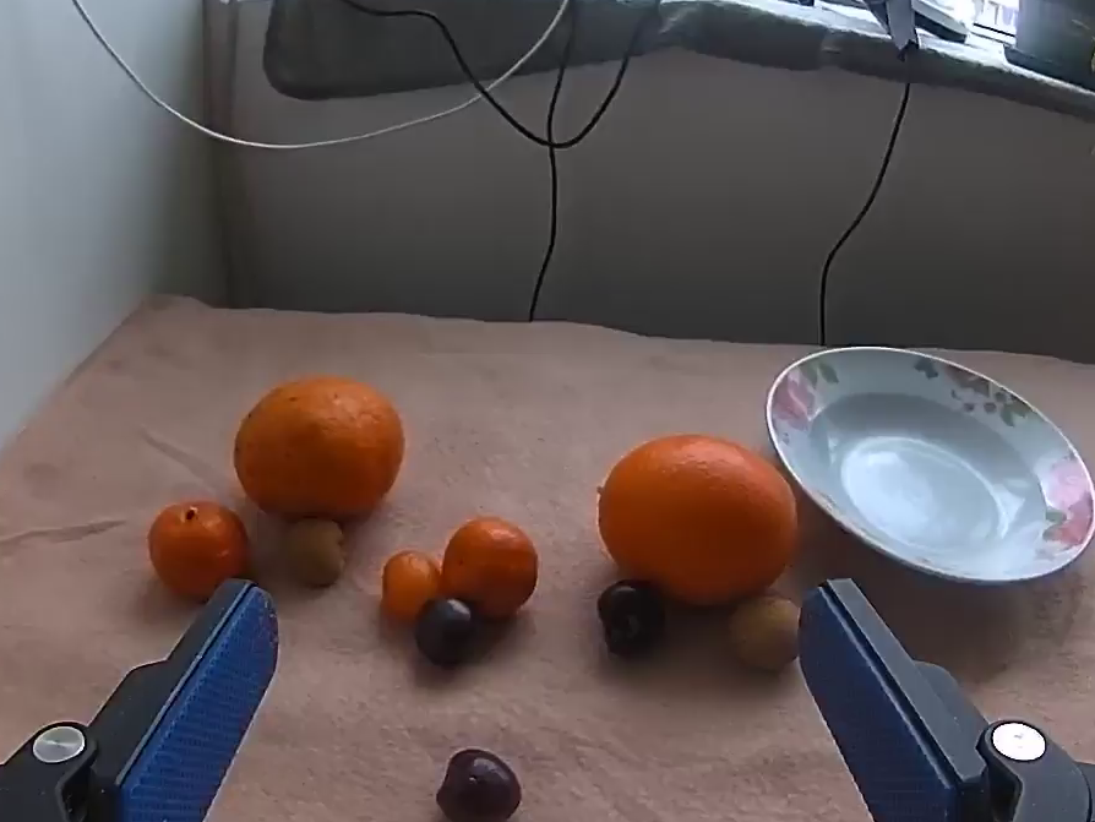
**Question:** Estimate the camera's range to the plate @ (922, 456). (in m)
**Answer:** Maybe 0.360 m.

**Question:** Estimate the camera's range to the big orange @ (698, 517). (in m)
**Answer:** Maybe 0.258 m.

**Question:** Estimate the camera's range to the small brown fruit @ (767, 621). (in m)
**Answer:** Maybe 0.251 m.

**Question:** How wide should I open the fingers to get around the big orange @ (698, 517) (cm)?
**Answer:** About 7.4 cm.

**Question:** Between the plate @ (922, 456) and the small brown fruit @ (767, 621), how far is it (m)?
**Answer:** It comes to 0.170 m.

